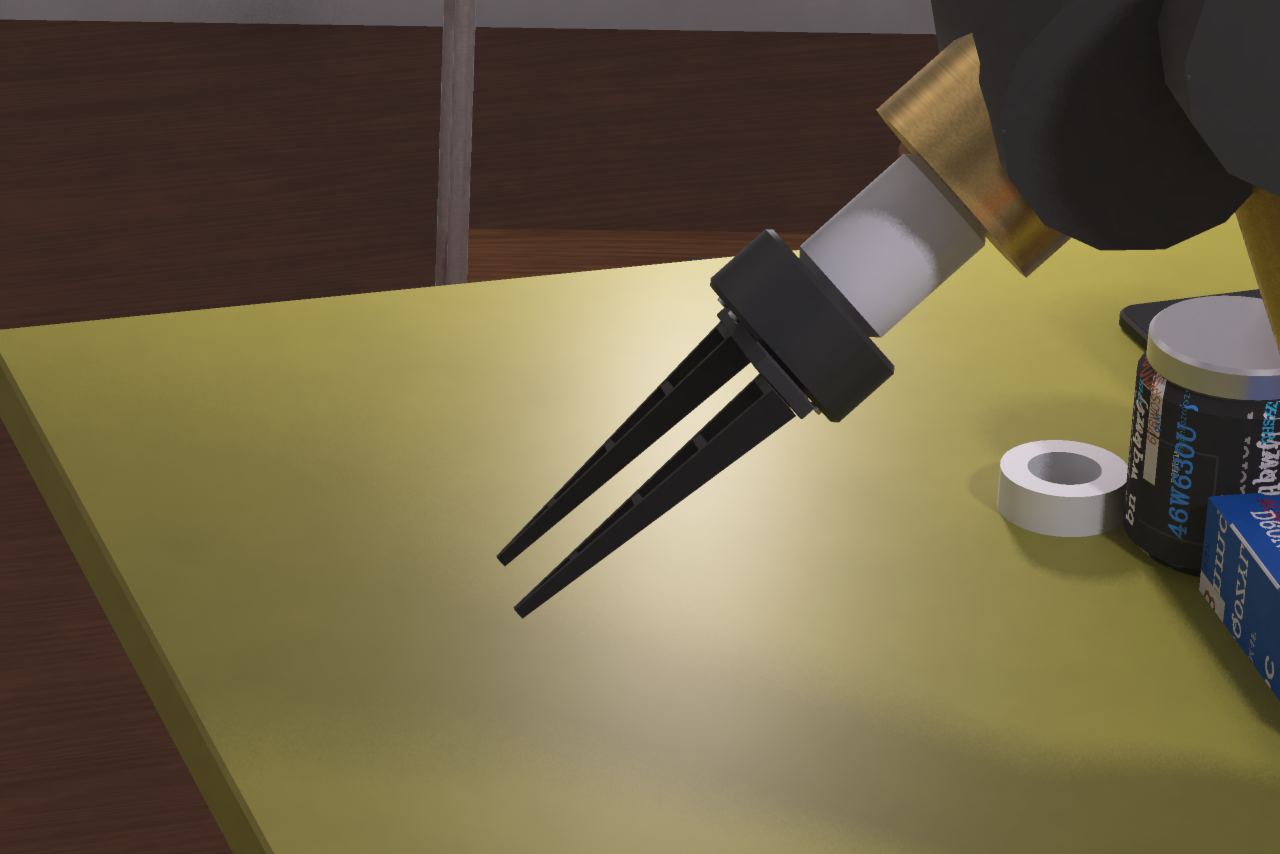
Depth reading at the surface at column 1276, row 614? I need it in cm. 216
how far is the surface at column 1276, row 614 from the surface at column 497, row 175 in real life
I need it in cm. 285
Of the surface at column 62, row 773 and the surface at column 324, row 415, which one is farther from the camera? surface at column 62, row 773
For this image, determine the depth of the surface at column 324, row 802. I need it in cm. 206
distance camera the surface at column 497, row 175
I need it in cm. 497
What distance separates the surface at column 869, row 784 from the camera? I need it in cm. 209
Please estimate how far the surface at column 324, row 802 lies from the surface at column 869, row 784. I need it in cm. 21
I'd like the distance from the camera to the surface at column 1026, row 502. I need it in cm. 229
